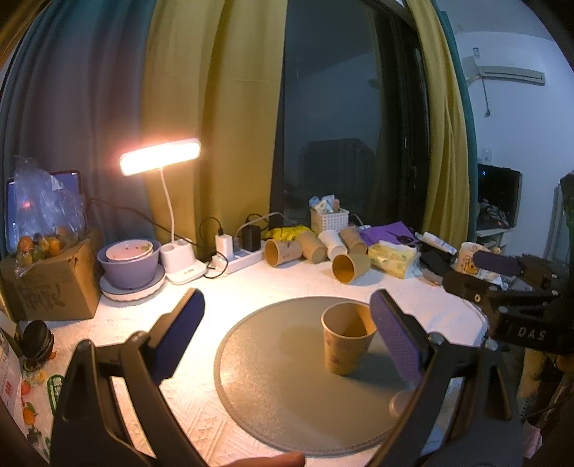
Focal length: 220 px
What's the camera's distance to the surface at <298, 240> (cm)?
62.4 cm
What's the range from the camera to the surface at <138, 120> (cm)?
36.8 cm
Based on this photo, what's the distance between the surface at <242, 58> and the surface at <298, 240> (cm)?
53.4 cm
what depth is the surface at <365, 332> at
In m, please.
0.269 m
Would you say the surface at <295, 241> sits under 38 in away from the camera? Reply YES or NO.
YES
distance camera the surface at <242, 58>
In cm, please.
43.1 cm
